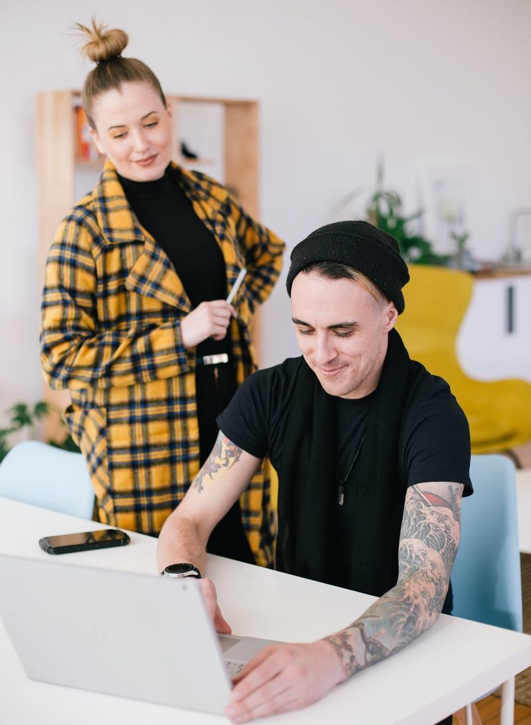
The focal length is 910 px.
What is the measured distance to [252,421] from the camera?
5.77ft

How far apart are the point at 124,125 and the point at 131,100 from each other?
0.19ft

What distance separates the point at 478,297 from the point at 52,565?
15.4 ft

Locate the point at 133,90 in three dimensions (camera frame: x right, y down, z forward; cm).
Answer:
(-30, -62, 208)

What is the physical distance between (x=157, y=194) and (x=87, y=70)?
2139mm

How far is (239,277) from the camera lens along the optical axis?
225cm

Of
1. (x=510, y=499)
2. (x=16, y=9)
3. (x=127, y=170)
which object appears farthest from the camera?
(x=16, y=9)

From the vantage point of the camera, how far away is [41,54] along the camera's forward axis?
4.02 m

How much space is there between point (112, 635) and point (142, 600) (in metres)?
0.09

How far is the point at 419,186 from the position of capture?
18.7ft

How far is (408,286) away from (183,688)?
339 cm

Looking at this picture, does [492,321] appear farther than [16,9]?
Yes

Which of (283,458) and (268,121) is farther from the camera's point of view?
(268,121)

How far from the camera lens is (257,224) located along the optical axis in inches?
101

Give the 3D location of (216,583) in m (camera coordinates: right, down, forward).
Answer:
(-0.09, 0.39, 1.60)

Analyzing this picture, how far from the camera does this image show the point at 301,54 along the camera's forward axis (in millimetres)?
4961

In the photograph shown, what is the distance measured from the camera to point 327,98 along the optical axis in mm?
5117

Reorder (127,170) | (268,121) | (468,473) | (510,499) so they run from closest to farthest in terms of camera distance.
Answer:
(468,473), (510,499), (127,170), (268,121)

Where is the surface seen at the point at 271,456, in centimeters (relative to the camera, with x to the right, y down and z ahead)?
(1, 18, 177)

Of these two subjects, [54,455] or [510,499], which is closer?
[510,499]

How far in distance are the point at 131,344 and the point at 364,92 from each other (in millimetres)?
3650

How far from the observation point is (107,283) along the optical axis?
2.13m

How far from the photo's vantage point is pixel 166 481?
221cm
